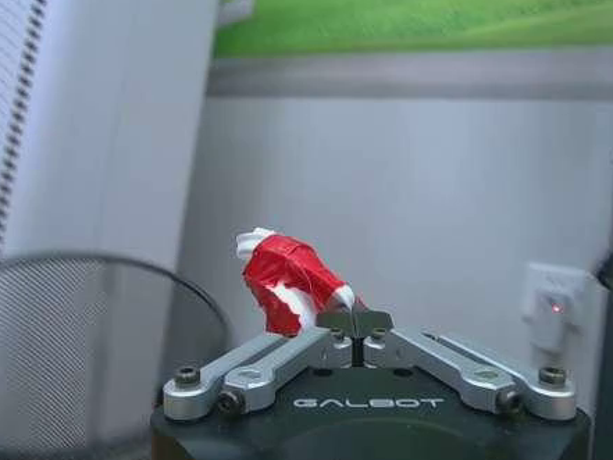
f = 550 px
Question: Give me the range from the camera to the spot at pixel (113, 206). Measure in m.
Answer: Close to 0.74m.

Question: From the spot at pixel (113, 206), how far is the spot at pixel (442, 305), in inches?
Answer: I get 21in.

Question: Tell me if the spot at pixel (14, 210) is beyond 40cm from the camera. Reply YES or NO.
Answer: YES

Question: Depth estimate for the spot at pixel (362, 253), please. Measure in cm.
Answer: Close to 98cm.

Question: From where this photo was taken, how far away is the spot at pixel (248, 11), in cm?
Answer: That's 114cm.

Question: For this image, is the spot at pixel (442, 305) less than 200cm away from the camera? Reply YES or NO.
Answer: YES

